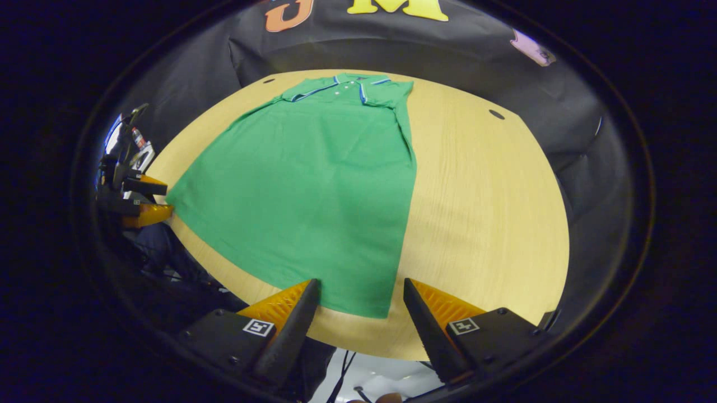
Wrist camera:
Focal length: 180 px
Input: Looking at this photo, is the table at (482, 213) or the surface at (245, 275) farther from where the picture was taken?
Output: table at (482, 213)
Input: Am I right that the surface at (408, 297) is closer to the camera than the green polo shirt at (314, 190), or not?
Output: yes
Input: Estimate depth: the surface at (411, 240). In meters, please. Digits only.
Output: 0.168
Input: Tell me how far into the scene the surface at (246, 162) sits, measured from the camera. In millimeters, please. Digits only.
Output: 226
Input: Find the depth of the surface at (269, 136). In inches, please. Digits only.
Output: 10.1
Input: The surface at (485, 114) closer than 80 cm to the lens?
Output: yes
